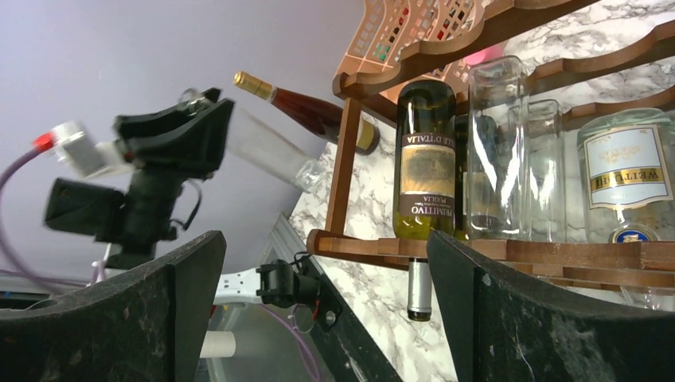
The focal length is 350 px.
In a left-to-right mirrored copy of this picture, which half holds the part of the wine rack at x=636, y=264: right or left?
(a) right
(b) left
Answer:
b
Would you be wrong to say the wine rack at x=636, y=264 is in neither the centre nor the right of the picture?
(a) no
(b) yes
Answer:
b
